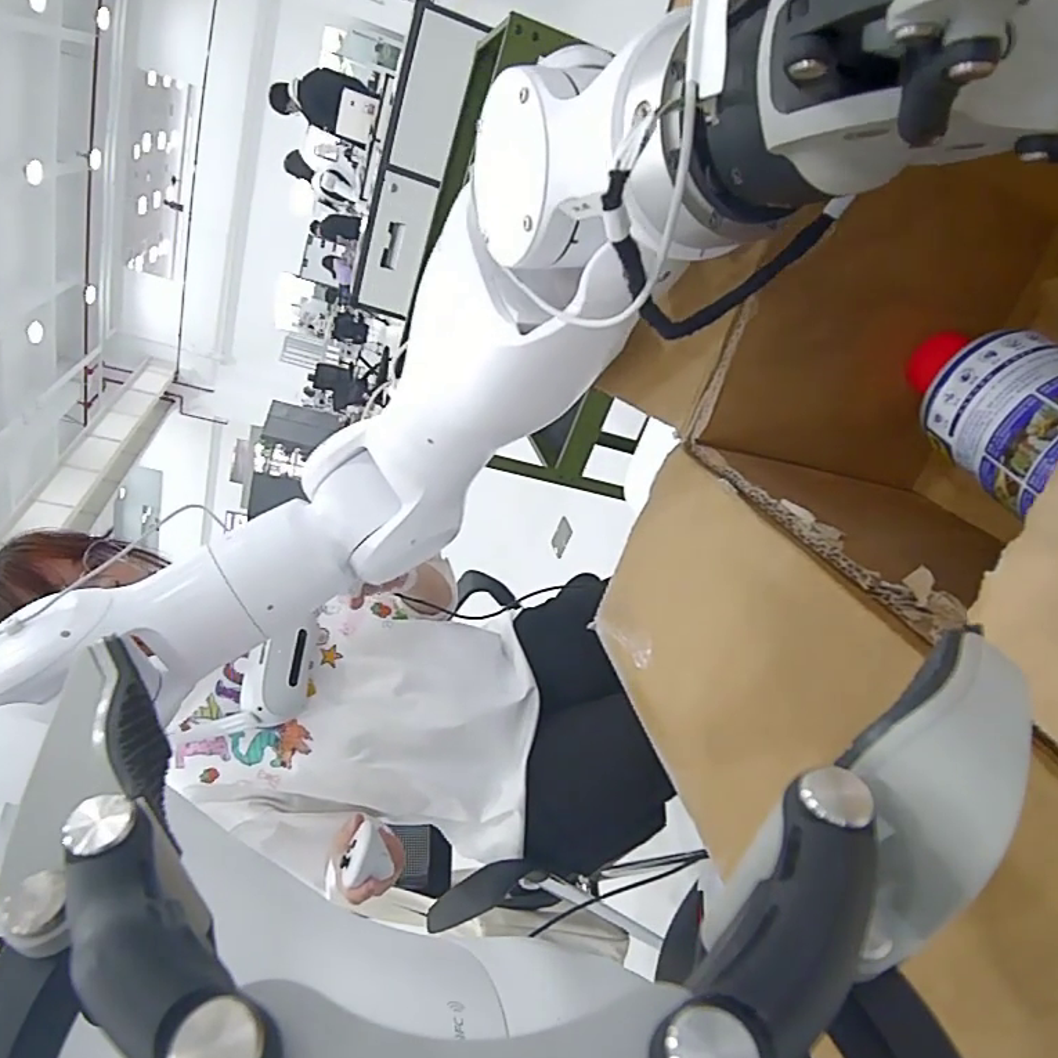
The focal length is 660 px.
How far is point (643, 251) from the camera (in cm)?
22.3
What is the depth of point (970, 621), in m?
0.187
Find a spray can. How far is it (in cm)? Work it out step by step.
Pixel: (1007, 398)
Endpoints: (953, 459), (1034, 332)
Span in pixels = √((1034 − 953)² + (459 − 332)²) = 151 px
Actual span ≈ 6.3 cm
Distance = focal length × actual span / span in pixels = 660 × 6.3 / 151 = 27.5 cm
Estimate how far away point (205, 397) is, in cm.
638.8
